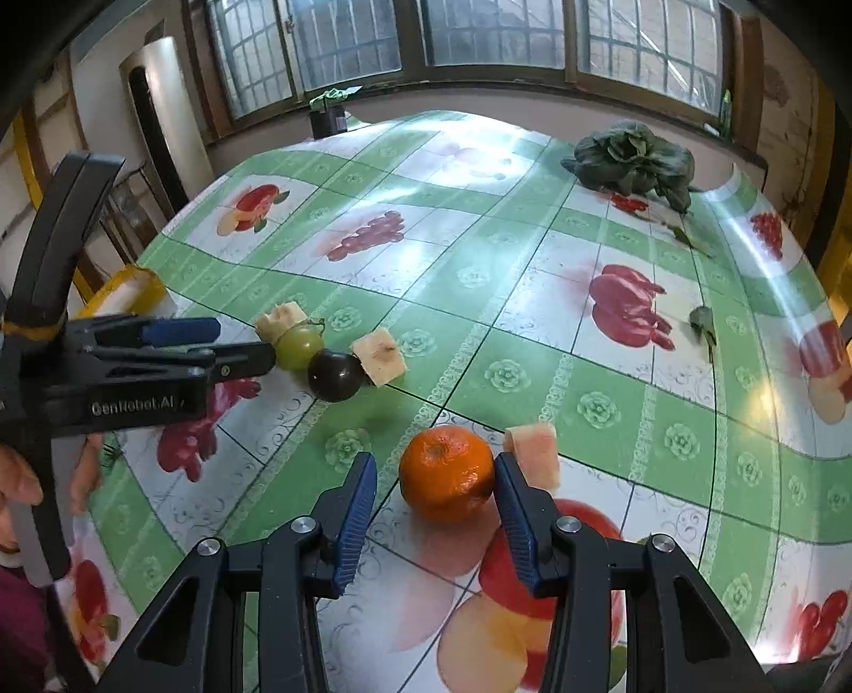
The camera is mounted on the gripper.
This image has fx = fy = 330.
**The orange at (x=445, y=465) or the beige chunk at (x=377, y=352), which is larger in reality?**
the orange

**Assuming the green grape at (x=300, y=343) stays put, should the orange at (x=445, y=465) be carried down or up in the picture to reach it?**
up

**What is the camera-frame offset (left/right, up/down, forward/back) of the green grape at (x=300, y=343) relative to the beige chunk at (x=377, y=352)?**
45 millimetres to the left, 7 millimetres up and 16 millimetres forward

**Destination is the orange at (x=445, y=465). Moving the green grape there: closer to the camera or farther from the camera?**
closer

**quick one: does the green grape move right or left to get to the orange at (x=445, y=465)?**
right

